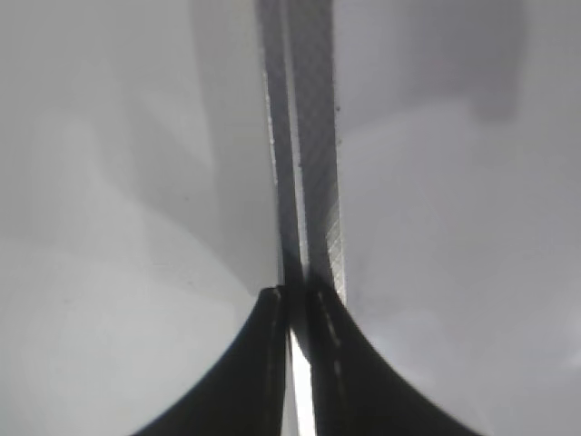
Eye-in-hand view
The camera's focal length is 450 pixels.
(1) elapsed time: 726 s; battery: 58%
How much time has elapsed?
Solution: 726 seconds have elapsed.
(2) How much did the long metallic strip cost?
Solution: Can't tell from the photo.
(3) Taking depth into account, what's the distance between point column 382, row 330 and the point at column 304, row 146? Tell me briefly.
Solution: About 0.062 metres.
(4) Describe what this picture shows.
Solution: A close, blurry view of a long, thin grey metallic strip running down a pale, shiny surface, with dark gripper tips at the bottom.
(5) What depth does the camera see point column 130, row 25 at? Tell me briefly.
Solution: Looks like 0.115 metres.
